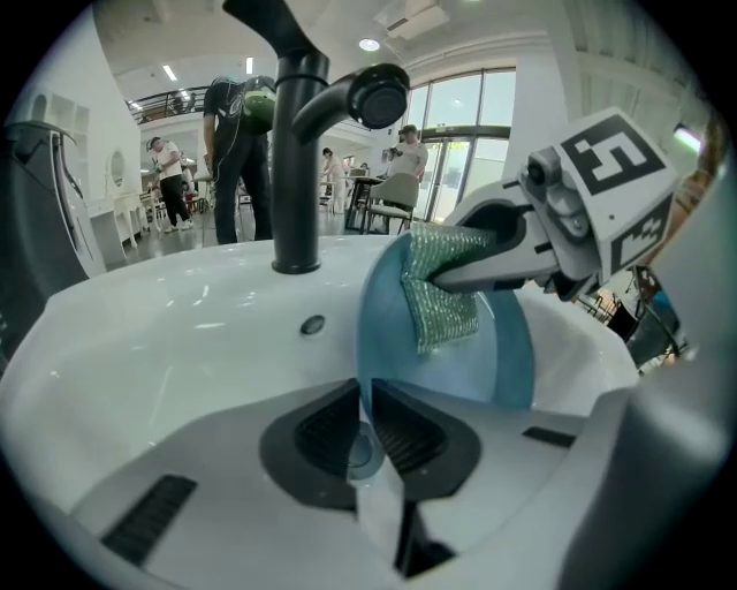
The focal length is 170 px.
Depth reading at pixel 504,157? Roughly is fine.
2.6 meters, roughly.
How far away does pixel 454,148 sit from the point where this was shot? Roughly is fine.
Looks like 3.4 meters.
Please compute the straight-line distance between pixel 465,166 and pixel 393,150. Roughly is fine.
2.7 meters
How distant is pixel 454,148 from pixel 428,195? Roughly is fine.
It's about 1.4 meters.
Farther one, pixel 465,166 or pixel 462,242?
Pixel 465,166, it's more distant.
